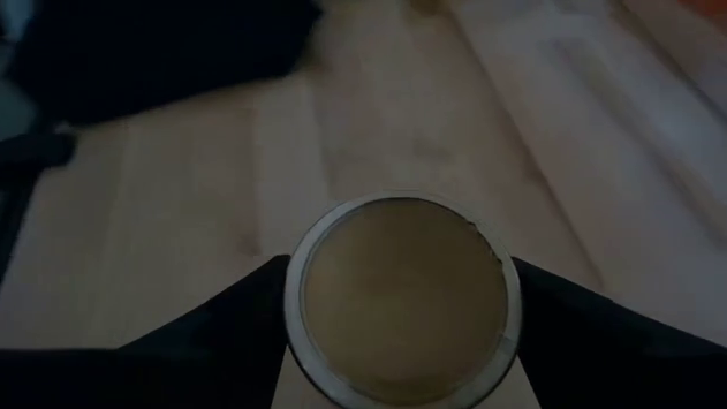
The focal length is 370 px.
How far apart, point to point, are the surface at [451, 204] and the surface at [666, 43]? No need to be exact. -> approximately 33 centimetres
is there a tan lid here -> yes
